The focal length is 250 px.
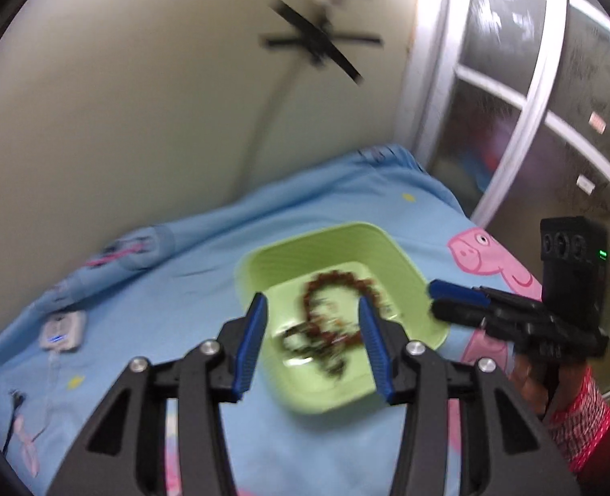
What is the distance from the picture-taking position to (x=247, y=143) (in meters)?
0.31

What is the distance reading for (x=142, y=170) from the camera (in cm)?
23.6

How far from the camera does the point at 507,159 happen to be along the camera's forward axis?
0.33 m

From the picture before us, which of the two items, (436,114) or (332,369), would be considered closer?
(332,369)

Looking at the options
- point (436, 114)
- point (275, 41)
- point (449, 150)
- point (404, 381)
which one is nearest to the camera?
point (404, 381)

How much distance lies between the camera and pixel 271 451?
0.17 meters

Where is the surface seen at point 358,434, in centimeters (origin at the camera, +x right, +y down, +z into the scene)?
(4.7, 17.0, 17.7)

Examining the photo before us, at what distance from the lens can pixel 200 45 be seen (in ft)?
0.60

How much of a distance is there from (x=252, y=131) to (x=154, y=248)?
0.655 ft

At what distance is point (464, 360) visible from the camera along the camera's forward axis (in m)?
0.22

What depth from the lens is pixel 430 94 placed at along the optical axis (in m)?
0.42

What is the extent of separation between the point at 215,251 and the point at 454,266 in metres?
0.33

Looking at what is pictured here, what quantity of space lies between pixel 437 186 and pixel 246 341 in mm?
475

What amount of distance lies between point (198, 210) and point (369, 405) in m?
0.32

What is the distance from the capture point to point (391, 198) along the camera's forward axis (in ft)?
1.33

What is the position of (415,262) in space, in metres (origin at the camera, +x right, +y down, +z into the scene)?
(0.148, 0.020, 0.309)

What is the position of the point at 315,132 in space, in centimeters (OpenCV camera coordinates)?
(1.6, -18.7, 37.4)

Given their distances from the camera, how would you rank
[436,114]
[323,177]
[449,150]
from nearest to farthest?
1. [323,177]
2. [436,114]
3. [449,150]

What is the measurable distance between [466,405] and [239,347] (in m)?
0.08

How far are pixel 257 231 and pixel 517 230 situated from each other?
0.54 metres

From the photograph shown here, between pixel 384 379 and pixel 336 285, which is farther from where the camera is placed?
pixel 336 285

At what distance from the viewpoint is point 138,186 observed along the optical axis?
24.4cm

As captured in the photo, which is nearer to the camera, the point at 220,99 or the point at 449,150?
the point at 220,99
